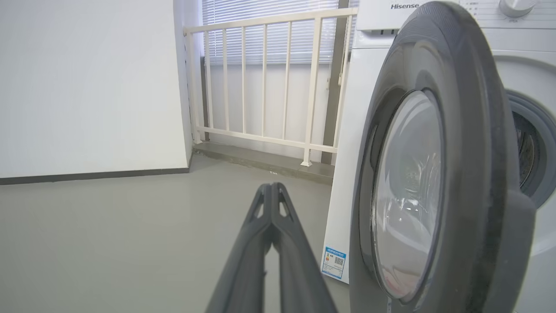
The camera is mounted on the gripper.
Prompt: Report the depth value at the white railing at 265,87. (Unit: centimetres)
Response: I'd estimate 144.4 cm.

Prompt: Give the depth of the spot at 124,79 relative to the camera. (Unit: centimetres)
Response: Depth: 129.4 cm.

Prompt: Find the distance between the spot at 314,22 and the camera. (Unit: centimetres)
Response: It's 111.9 cm away.

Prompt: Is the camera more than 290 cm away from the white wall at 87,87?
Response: Nope.

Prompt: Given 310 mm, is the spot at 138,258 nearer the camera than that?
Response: Nope.

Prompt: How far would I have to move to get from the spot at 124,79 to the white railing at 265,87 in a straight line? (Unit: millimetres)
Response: approx 867 mm

